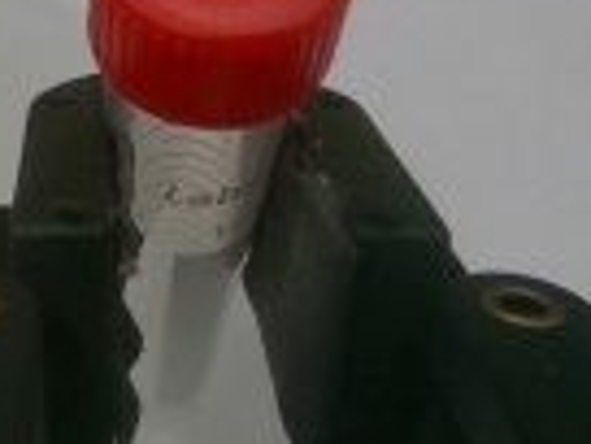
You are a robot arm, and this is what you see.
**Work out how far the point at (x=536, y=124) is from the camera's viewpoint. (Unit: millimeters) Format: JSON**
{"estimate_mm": 285}

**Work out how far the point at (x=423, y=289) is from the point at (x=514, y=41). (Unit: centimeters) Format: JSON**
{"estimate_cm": 23.5}

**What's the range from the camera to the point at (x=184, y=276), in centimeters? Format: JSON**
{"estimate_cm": 10.4}

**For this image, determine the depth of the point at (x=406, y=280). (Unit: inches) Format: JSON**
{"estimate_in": 3.1}

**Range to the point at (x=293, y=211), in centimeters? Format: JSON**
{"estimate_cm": 9.0}

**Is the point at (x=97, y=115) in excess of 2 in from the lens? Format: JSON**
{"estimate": true}

